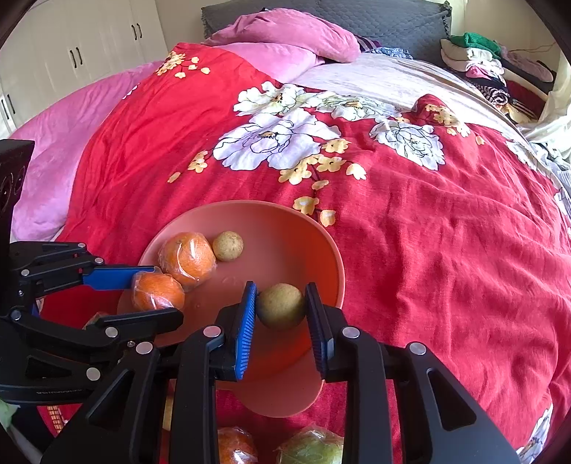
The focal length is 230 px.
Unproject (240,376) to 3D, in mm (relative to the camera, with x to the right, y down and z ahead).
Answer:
(-16, 51, 67)

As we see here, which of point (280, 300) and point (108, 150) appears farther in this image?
point (108, 150)

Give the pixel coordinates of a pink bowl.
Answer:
(312,242)

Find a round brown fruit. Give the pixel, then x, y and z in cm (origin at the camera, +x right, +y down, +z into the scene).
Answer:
(281, 306), at (-0.2, 3.6, 10.5)

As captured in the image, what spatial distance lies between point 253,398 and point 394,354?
71mm

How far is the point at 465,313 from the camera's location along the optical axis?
111mm

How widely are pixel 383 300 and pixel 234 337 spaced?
98 mm

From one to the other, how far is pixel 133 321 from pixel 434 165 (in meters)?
0.31

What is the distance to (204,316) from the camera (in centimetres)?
14.5

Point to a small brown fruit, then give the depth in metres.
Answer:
(228, 245), 0.161 metres

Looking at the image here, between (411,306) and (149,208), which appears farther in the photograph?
(149,208)

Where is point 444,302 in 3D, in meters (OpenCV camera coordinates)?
(0.107, 0.047, 0.118)

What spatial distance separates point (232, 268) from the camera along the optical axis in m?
0.16

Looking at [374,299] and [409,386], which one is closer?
[409,386]

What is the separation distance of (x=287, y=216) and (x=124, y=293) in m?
0.14

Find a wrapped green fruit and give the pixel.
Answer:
(308, 451)

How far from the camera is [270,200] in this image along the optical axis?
19.8cm

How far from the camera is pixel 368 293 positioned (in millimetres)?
137

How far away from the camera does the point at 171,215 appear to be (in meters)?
0.20

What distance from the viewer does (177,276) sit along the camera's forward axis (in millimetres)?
141

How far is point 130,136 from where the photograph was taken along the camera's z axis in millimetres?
263
